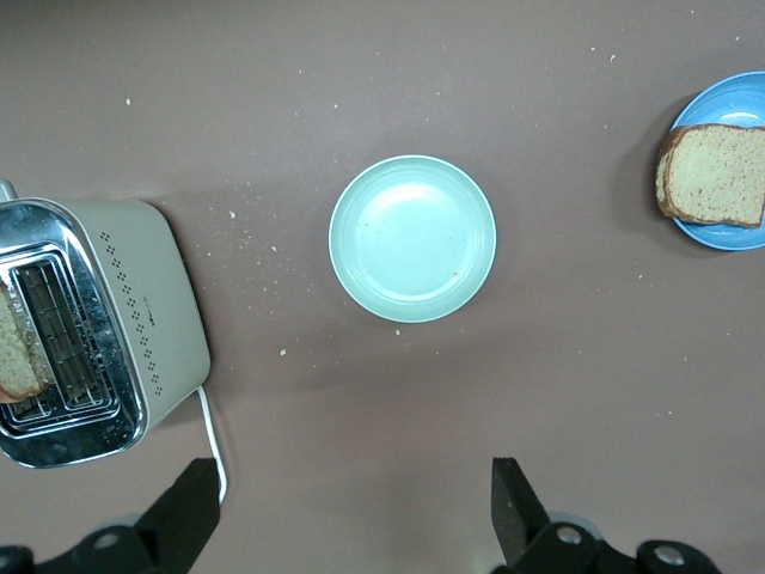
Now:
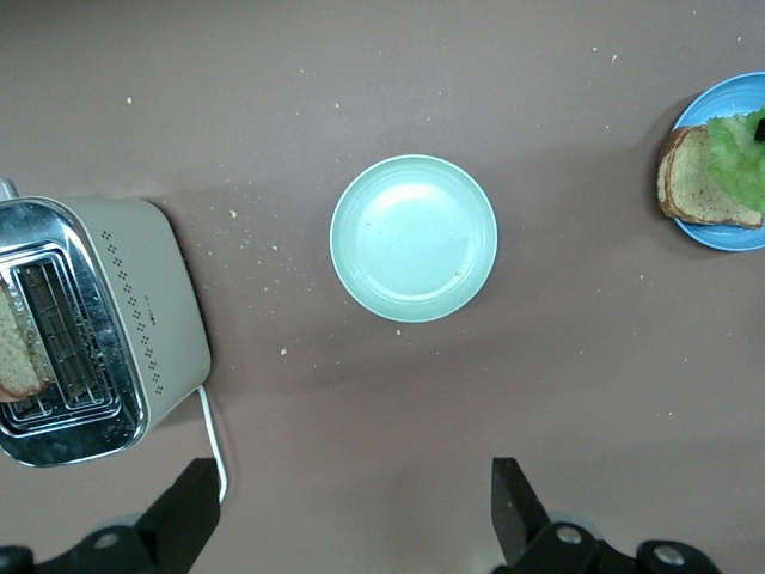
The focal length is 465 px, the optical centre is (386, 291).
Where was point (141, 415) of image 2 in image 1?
[140, 416]
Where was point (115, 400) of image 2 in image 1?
[114, 401]
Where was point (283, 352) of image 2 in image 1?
[283, 352]
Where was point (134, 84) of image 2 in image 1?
[132, 85]
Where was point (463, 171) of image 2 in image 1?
[461, 171]
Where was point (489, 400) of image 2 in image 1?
[488, 399]
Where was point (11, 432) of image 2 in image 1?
[10, 433]
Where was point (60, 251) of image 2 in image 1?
[59, 253]
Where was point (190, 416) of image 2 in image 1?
[190, 417]
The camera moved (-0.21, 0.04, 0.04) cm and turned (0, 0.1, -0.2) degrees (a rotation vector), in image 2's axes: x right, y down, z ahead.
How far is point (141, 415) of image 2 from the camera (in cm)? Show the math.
Same point in image 1: (140, 416)
Lens distortion: small
Without the rotation = (140, 416) rotated by (0, -0.1, 0.2) degrees = (139, 415)
Parallax in x = 139 - 141 = -2 px, too small to triangulate
Estimated depth ~ 43.1 cm
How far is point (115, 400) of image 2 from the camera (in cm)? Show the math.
Same point in image 1: (114, 401)
Lens distortion: small
Without the rotation = (114, 401) rotated by (0, -0.1, 0.2) degrees = (113, 400)
Parallax in x = 113 - 115 = -2 px, too small to triangulate
Estimated depth ~ 42.4 cm
